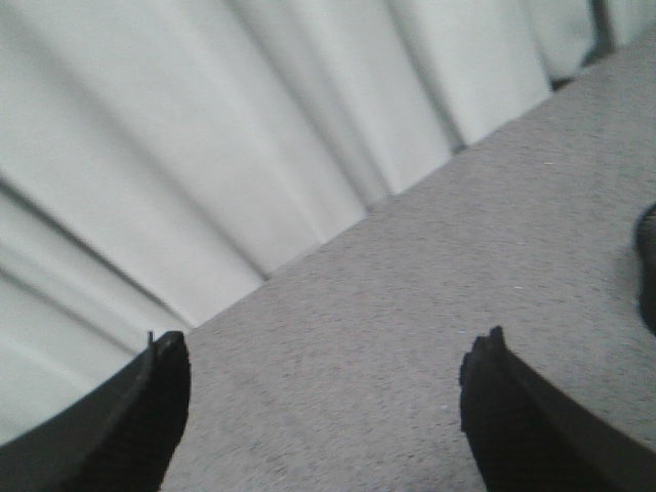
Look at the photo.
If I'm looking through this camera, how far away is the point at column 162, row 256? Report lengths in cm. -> The camera is 53.6 cm from the point at column 162, row 256.
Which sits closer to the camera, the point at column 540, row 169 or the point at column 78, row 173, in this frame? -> The point at column 78, row 173, by the look of it.
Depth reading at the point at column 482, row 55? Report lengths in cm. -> Somewhere near 56.0 cm.
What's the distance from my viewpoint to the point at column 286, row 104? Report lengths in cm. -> Close to 49.5 cm.
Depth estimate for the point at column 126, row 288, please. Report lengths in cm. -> Depth: 54.5 cm.
